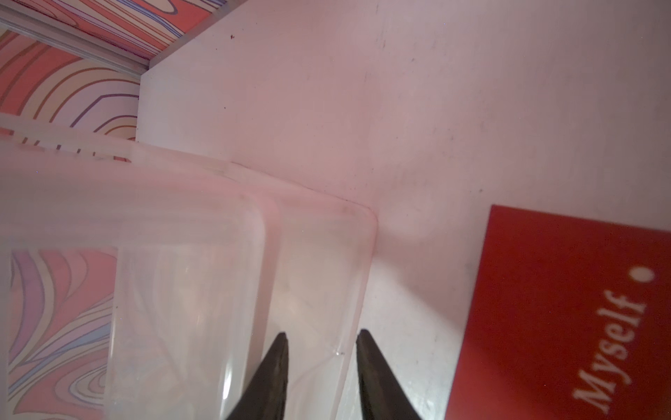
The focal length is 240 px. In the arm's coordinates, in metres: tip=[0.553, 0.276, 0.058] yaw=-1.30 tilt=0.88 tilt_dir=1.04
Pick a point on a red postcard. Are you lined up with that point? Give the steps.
Red postcard: at (567, 346)
Where the gripper would land if lowered straight down: (374, 319)
Offset right in the picture ≈ 0.073 m
Offset up in the picture ≈ 0.006 m, after correcting for the viewing angle (in raw pixels, the point is below the landing spot)
Picture right, in the arm's axes = (cos(yaw), sin(yaw)) = (cos(-1.30), sin(-1.30)) = (0.267, -0.964)
Picture up, in the arm's axes = (-sin(yaw), cos(yaw)) = (0.964, 0.267)
Move = offset right × picture right + offset up × picture up = 0.073 × (0.267, -0.964) + 0.006 × (0.964, 0.267) = (0.025, -0.069) m
New position = tip + move = (0.553, 0.276) + (0.025, -0.069) = (0.578, 0.207) m
Distance to move = √(0.025² + (-0.069)²) = 0.073 m
Lined up (within 0.02 m)? 0.073 ≥ 0.02, so no
